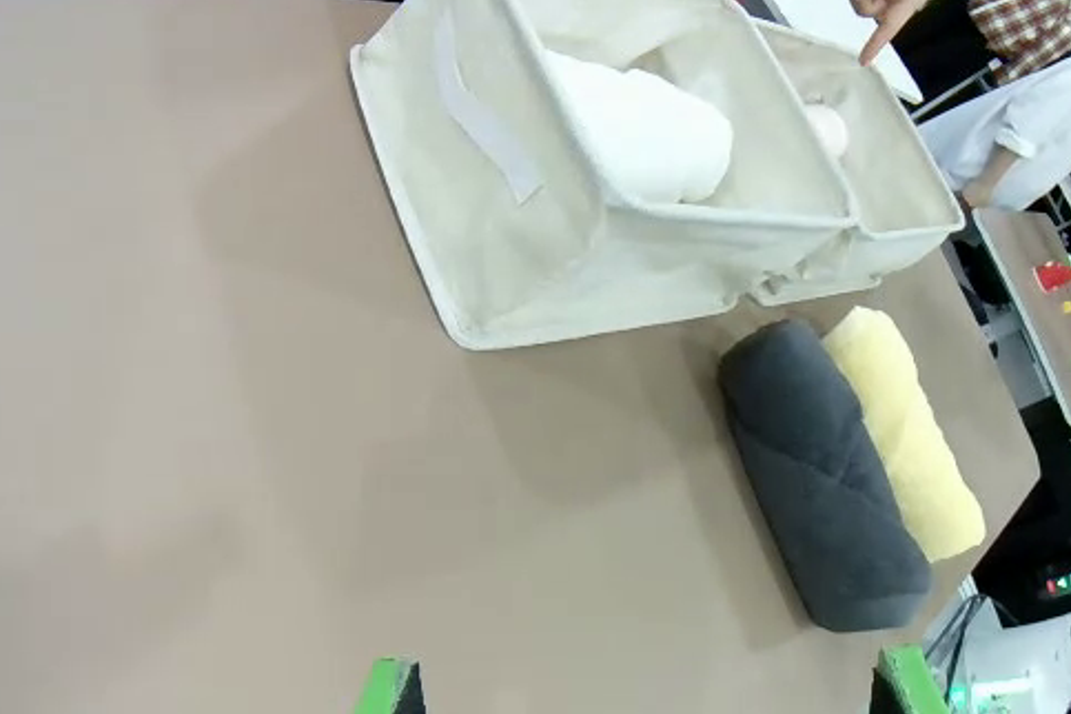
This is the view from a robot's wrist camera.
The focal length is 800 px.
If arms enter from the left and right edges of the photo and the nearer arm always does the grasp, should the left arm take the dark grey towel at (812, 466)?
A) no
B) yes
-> A
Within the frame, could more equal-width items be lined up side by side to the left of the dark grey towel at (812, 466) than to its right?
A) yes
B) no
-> A
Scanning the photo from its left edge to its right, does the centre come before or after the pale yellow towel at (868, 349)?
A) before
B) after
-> A
